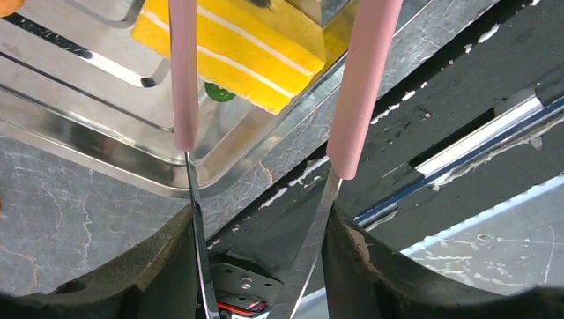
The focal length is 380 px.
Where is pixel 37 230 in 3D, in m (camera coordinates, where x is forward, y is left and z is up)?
(0.282, 0.187, -0.054)

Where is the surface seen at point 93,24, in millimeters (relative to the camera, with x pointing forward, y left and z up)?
(158, 80, 57)

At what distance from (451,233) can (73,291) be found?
262mm

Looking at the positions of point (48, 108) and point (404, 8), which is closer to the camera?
point (404, 8)

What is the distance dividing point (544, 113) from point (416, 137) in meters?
0.061

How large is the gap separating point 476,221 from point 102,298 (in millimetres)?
261

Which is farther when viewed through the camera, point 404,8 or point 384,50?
point 404,8

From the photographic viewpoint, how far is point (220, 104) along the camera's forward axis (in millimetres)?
189

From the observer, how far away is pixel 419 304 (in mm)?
54

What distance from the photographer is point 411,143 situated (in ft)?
0.693

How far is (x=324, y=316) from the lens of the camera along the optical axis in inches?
15.36

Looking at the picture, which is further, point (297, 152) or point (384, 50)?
point (297, 152)

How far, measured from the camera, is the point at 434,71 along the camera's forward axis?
0.586 feet

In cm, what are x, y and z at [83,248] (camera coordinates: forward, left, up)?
(30.0, 16.1, -7.2)

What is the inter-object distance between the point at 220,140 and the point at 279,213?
0.080m

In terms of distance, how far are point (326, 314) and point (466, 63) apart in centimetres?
29.5

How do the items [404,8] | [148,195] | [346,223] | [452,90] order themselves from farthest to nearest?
[148,195], [452,90], [404,8], [346,223]

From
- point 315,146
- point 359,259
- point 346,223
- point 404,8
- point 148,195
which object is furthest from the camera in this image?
point 148,195

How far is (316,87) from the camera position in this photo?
0.169m

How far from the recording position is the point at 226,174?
0.216 m

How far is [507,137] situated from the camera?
0.205 m

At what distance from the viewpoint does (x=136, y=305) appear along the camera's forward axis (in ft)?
0.214

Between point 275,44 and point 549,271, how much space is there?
317 mm
